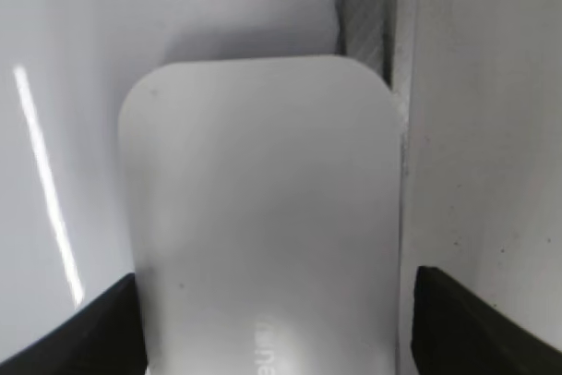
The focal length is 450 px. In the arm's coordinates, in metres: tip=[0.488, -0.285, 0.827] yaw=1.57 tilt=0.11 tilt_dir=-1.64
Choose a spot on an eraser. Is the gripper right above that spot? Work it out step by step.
Eraser: at (265, 250)
Spot straight below the gripper: (280, 300)
Gap right in the picture: about -0.003 m
Gap up in the picture: about 0.019 m
Picture right, in the arm's axes = (cos(yaw), sin(yaw)) = (cos(1.57), sin(1.57)) = (0.001, 1.000)
Picture up, in the arm's axes = (-sin(yaw), cos(yaw)) = (-1.000, 0.001)
Move = gap right * picture right + gap up * picture up = -0.003 * (0.001, 1.000) + 0.019 * (-1.000, 0.001) = (-0.019, -0.003) m
Goal = tip + move = (0.488, -0.285) + (-0.019, -0.003) = (0.469, -0.288) m
Distance to move = sqrt((-0.019)^2 + (-0.003)^2) = 0.019 m
Lined up (within 0.02 m)? 0.019 < 0.02, so yes
